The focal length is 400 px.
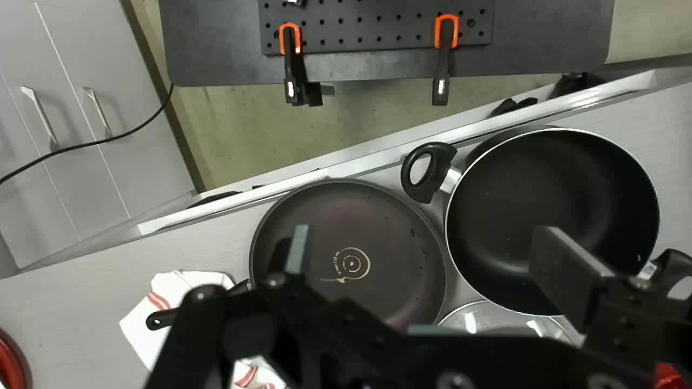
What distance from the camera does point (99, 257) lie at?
0.757 metres

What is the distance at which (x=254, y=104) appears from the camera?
1.594 m

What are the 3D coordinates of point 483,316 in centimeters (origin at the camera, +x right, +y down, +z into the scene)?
(21.7, 19.2, 63.1)

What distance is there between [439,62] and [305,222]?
0.326m

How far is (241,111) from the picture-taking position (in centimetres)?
161.3

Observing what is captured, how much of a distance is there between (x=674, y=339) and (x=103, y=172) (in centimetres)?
139.2

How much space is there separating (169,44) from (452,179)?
447 millimetres

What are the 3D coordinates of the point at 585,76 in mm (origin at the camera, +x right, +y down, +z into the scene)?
(598, -299, 995)

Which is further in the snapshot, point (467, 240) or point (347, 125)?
point (347, 125)

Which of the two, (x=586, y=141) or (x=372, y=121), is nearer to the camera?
(x=586, y=141)

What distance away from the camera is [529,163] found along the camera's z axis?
1.862 feet

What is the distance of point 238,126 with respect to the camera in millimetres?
1634

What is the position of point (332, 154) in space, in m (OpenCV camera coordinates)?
(-0.050, -0.151, 1.429)

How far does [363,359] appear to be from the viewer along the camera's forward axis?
8.1 centimetres

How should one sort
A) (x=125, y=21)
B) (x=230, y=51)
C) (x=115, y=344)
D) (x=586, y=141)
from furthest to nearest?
(x=125, y=21)
(x=115, y=344)
(x=230, y=51)
(x=586, y=141)

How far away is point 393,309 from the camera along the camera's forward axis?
66.8 cm

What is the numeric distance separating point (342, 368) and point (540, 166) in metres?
0.554

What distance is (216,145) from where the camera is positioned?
5.502 ft

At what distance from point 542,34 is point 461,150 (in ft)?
0.586

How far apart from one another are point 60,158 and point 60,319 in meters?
0.481

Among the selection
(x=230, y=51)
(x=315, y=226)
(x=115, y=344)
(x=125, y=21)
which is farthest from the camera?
(x=125, y=21)

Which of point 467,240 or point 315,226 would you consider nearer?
point 467,240

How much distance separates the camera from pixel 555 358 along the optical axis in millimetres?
88
